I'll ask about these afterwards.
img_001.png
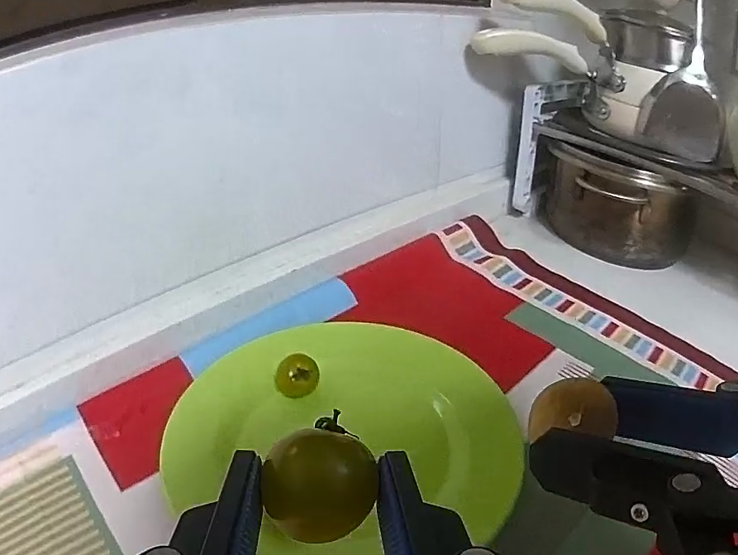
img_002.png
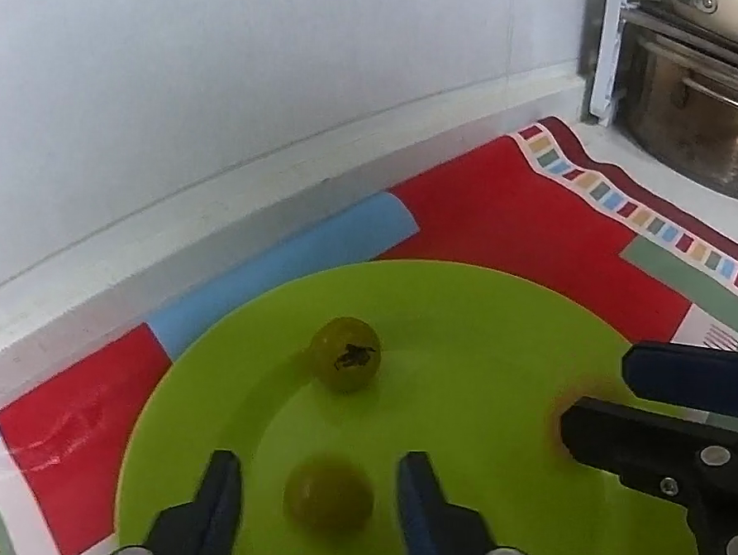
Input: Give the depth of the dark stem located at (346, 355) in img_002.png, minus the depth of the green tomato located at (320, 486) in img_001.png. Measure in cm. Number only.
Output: 8.8
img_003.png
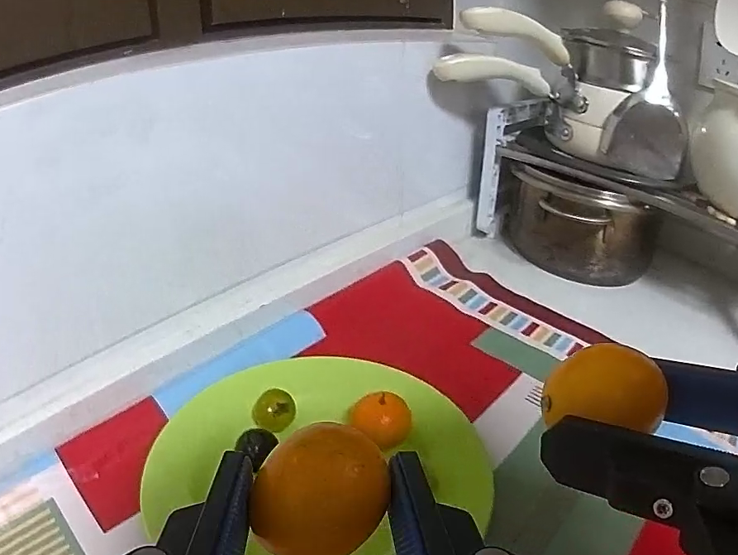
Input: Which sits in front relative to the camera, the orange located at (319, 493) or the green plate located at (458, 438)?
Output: orange
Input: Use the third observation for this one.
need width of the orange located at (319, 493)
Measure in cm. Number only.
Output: 3.5
